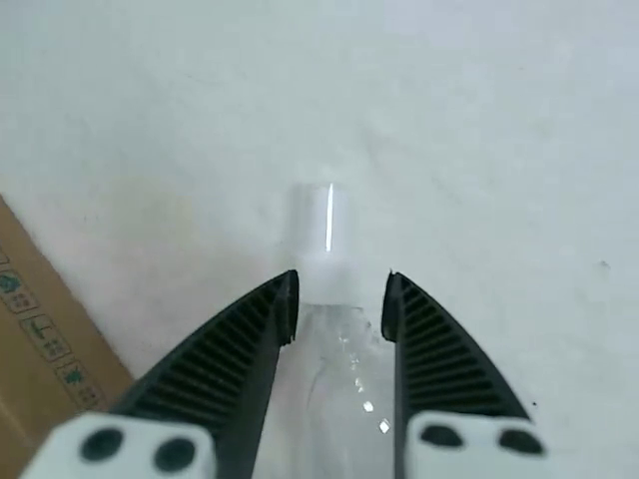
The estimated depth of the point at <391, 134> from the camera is 16.7 centimeters.
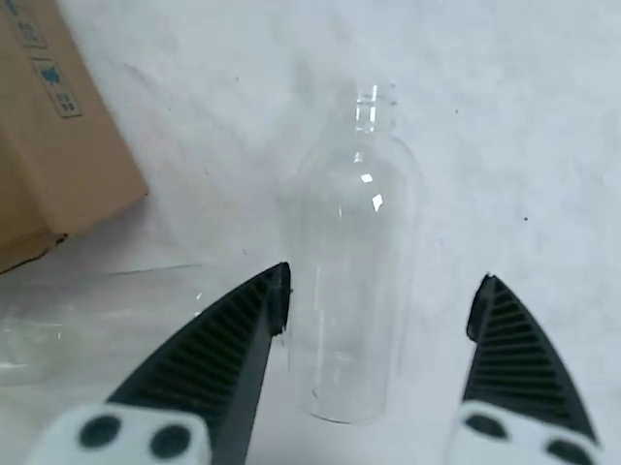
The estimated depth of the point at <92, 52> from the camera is 16.1 centimeters.
